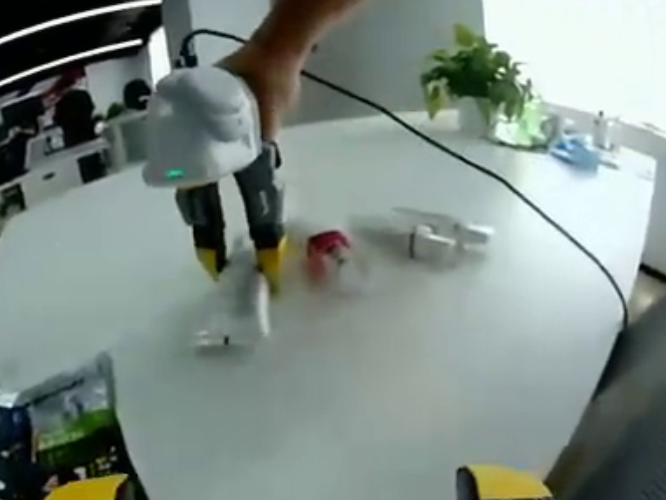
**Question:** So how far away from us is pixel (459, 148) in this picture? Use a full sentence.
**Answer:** The distance from the camera to pixel (459, 148) comes out to 888 millimeters.

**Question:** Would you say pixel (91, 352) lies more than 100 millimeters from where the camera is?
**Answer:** yes

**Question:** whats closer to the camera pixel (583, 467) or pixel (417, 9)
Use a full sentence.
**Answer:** Between pixel (417, 9) and pixel (583, 467), the nearer to the camera turns out to be pixel (583, 467).

